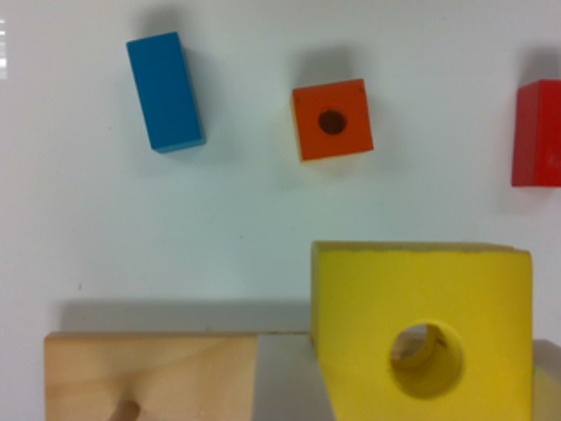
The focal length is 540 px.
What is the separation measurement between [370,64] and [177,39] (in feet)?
0.380

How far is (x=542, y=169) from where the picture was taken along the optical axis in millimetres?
308

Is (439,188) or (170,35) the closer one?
(170,35)

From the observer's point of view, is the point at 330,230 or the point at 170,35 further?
the point at 330,230

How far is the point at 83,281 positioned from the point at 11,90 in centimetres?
12.3

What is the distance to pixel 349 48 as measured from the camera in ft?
1.078

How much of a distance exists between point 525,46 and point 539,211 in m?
0.101

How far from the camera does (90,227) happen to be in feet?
1.084

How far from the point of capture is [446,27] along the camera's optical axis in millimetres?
329

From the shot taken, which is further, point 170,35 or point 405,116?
point 405,116

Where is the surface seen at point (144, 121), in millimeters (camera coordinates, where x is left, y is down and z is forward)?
(77, -49, 302)

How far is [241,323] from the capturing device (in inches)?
13.18

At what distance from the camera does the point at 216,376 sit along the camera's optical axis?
321mm

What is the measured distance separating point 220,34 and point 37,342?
0.219 metres

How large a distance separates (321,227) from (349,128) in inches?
2.60

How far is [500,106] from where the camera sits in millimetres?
332

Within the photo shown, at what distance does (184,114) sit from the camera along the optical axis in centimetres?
30.2

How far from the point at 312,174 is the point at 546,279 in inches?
6.25

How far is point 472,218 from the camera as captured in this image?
334mm

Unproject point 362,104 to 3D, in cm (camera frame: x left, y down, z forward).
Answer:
(-4.5, -5.9, 30.1)

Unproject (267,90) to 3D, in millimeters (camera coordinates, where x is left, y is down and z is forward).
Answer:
(9, -73, 329)
